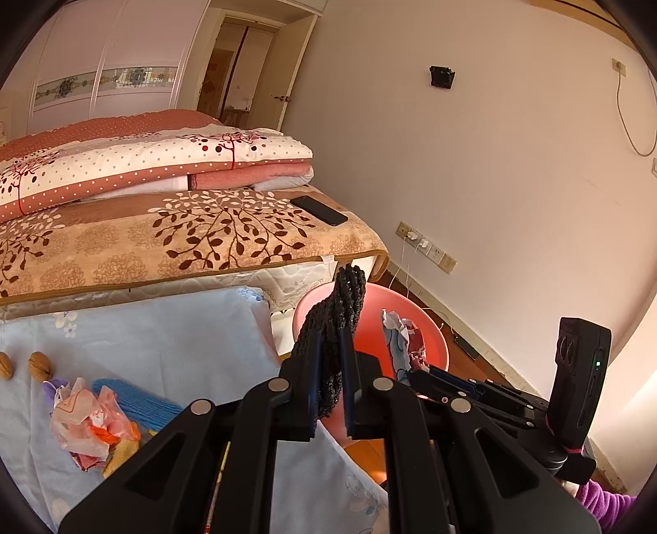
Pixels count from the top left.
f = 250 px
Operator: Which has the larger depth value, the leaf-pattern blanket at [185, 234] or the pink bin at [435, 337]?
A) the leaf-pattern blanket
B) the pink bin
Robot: A
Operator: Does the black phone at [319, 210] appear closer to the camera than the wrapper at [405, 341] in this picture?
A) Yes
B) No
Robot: B
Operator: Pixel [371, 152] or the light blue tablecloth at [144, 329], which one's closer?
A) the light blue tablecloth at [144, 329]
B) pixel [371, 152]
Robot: A
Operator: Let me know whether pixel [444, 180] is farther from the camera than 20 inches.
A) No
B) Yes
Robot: B
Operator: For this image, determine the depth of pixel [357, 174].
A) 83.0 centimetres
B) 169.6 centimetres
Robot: B
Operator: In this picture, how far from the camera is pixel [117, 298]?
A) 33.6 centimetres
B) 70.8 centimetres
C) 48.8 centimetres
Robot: A
